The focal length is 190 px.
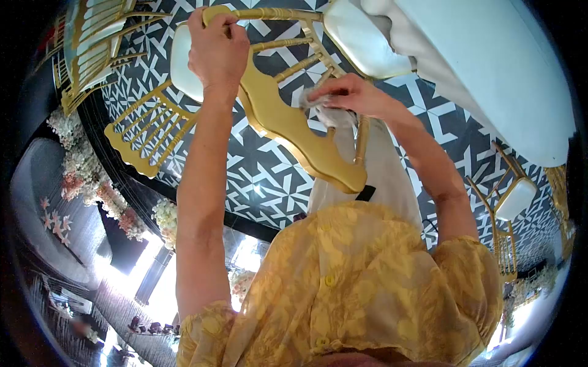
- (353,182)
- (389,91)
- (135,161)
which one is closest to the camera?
(353,182)

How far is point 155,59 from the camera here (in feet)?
3.48

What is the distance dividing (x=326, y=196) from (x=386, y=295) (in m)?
0.37

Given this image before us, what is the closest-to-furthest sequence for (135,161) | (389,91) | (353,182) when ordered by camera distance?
1. (353,182)
2. (135,161)
3. (389,91)

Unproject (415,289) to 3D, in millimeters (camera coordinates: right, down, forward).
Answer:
(119, 109, 134)

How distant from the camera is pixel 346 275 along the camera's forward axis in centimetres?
19.3

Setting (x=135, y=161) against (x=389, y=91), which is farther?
(x=389, y=91)

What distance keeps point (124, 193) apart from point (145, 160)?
596.3 centimetres

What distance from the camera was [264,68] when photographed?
1.05 metres

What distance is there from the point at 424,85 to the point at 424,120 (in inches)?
9.39

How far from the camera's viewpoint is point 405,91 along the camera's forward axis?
886mm

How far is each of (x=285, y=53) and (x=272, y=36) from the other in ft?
0.46

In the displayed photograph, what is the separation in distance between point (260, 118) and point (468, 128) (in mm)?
1367

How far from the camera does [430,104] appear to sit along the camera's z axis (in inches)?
34.04

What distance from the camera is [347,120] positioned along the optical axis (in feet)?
1.06

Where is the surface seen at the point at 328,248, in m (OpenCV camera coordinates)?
(0.039, 0.080, 0.206)

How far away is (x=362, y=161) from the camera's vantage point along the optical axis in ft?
1.21

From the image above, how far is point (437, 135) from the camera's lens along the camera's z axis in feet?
3.18

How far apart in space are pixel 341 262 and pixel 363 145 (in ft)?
0.89

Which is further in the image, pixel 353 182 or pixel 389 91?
pixel 389 91

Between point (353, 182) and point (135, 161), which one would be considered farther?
point (135, 161)

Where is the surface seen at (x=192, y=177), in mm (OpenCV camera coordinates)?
(-131, -4, 215)

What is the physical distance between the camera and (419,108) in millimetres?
911
